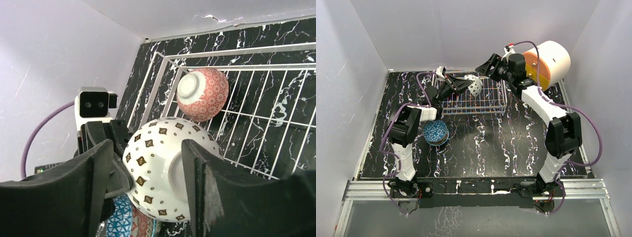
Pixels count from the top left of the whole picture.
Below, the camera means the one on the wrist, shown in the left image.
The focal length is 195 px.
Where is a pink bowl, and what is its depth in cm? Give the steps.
Position in the image: (205, 96)
Endpoints: (202, 68), (202, 121)
Apparent span = 121 − 68 = 53 px
True span ≈ 10.4 cm
Depth = focal length × true span ÷ apparent span = 195 × 10.4 ÷ 53 = 38.3 cm
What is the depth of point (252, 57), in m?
0.403
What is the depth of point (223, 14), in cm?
45.7
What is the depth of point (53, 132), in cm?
68.0
